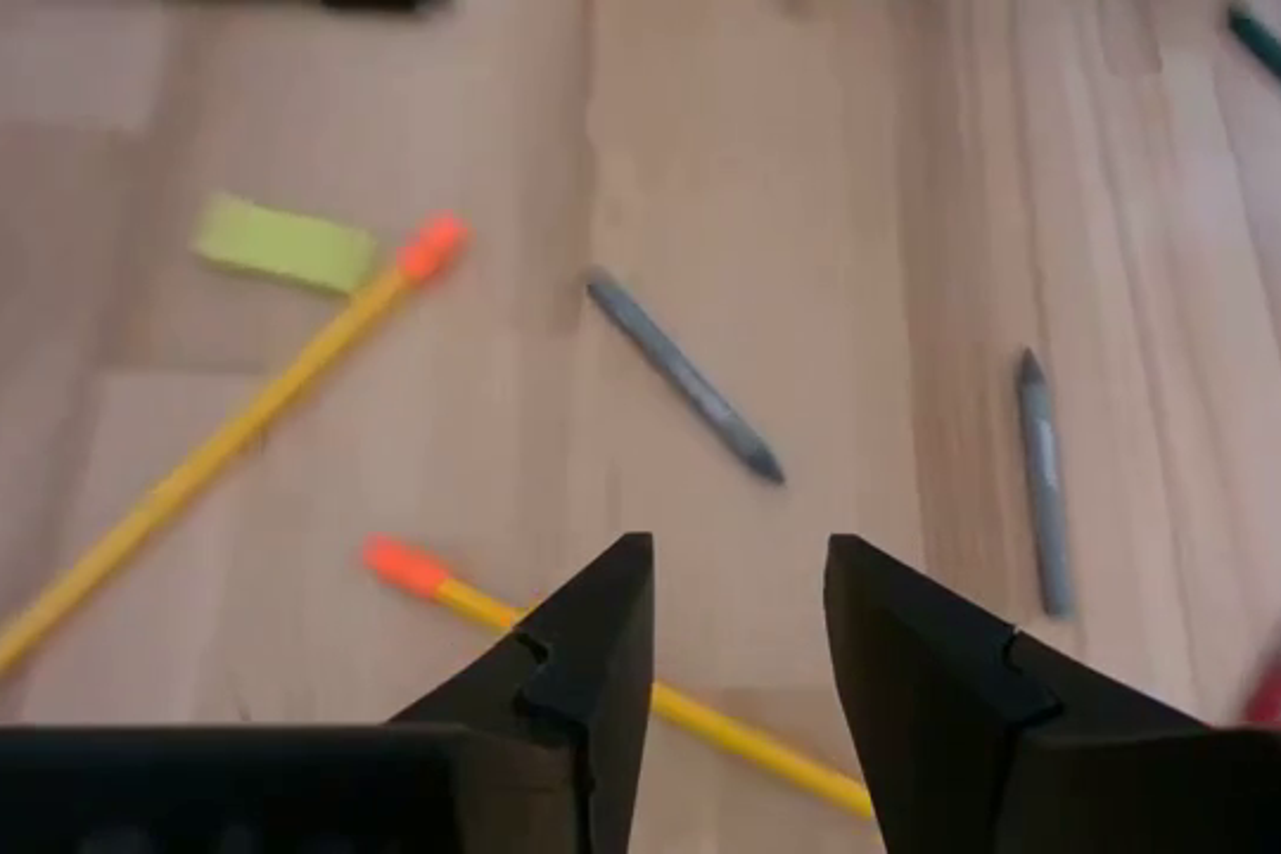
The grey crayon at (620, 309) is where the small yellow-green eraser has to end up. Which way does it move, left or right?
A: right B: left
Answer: A
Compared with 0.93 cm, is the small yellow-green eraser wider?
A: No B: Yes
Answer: B
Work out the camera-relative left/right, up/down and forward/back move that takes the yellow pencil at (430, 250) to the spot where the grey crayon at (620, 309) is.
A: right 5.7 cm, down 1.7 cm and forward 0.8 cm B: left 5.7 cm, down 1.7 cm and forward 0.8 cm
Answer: A
